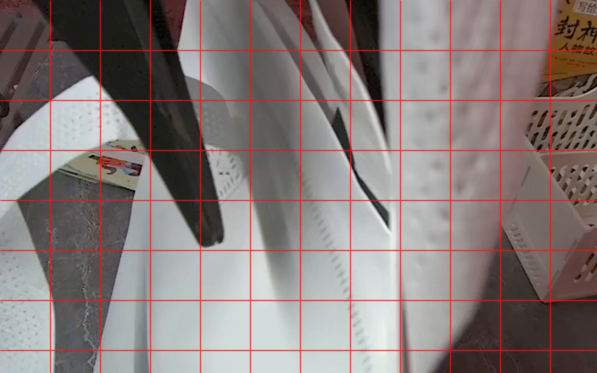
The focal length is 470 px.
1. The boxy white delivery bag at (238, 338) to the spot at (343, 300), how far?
1.9 inches
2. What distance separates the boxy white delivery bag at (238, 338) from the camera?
6.0 inches
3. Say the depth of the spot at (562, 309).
14.7 inches
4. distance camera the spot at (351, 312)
4.5 inches
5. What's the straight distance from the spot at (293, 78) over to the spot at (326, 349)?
2.8 inches
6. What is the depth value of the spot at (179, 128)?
4.3 inches
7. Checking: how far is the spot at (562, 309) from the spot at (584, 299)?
1.0 inches
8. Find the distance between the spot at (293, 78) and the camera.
5.5 inches
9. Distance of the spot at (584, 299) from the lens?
14.9 inches
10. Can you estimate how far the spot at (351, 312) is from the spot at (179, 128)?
2.2 inches
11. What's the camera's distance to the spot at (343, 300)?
4.6 inches
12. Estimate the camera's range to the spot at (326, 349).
4.6 inches
